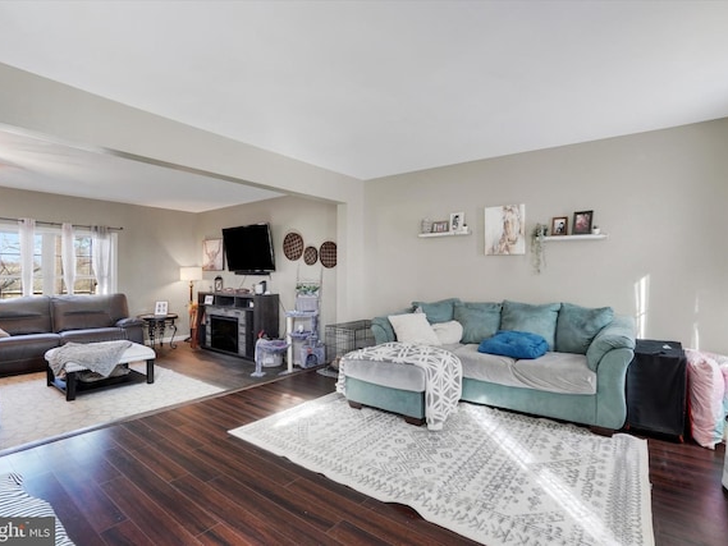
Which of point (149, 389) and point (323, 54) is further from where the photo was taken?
point (149, 389)

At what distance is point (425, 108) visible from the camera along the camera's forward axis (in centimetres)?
294

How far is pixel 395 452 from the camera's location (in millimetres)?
2591

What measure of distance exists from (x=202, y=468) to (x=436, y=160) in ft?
12.6

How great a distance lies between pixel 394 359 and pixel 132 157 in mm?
2771

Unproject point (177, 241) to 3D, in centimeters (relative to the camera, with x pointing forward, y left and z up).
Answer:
(744, 376, 64)

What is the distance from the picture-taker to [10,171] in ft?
15.6

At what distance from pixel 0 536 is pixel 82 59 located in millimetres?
2529

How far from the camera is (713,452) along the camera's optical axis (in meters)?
2.52

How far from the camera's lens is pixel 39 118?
2.51 m

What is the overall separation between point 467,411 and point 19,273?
682 centimetres

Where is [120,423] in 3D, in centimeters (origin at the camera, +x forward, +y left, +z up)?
(316, 207, -129)

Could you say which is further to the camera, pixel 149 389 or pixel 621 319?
pixel 149 389

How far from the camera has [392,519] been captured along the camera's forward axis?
1912mm

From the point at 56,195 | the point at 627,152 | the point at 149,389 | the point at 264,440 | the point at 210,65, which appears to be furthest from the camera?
the point at 56,195

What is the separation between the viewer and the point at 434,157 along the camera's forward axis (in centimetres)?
427

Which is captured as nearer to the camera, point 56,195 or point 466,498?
point 466,498

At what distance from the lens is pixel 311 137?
11.8 feet

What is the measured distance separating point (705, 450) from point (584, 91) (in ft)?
9.11

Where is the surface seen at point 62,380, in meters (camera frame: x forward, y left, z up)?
(4.28, 3.46, -1.23)

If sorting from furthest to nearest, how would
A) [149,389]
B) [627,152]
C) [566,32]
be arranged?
[149,389] → [627,152] → [566,32]

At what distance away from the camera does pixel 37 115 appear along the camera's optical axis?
8.21ft

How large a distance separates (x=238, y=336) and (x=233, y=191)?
2325 mm
